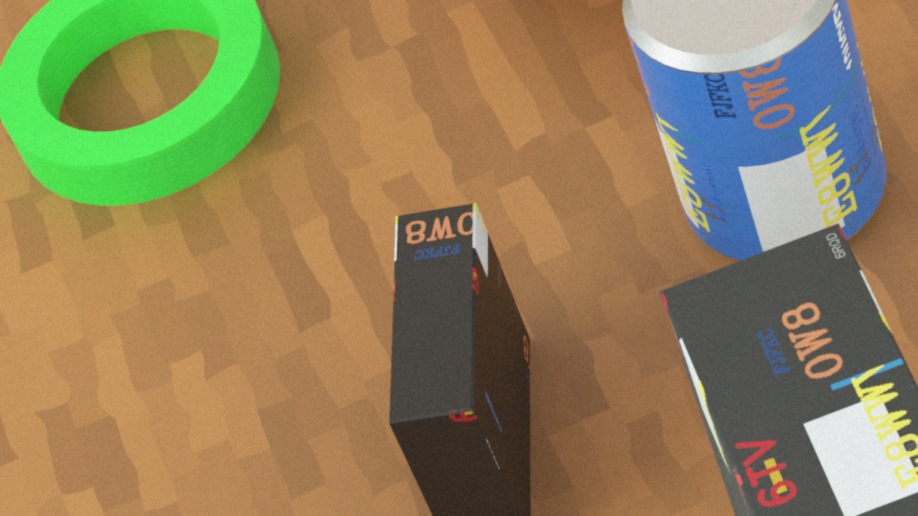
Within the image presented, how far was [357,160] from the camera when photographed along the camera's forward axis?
3.815 feet

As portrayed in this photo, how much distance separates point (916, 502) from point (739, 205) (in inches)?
12.12

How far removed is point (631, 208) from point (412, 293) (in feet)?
0.436

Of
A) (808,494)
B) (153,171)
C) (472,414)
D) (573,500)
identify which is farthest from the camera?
(153,171)

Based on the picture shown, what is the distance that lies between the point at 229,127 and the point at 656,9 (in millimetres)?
222

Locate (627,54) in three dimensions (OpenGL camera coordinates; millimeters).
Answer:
(64, 78, -1161)

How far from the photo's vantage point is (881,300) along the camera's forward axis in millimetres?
1055

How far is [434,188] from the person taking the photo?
1.143 metres

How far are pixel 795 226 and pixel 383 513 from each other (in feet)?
0.572

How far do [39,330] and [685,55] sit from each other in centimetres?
29.2

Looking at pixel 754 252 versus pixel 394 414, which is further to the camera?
pixel 754 252

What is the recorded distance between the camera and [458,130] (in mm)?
1159

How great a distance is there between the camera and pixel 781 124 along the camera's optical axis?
1017 millimetres

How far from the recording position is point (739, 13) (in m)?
1.005

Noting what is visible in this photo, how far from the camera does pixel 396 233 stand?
40.47 inches

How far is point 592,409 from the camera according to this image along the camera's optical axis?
1058 millimetres

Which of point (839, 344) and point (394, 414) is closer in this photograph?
point (839, 344)

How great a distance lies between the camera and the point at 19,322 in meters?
1.155

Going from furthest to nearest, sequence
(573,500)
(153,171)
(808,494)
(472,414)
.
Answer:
(153,171), (573,500), (472,414), (808,494)

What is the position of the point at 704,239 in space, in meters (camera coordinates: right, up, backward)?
(0.087, 0.007, -1.084)

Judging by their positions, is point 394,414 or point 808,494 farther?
point 394,414

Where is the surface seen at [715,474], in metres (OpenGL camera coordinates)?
(0.087, -0.073, -1.026)

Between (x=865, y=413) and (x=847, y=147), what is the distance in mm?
281
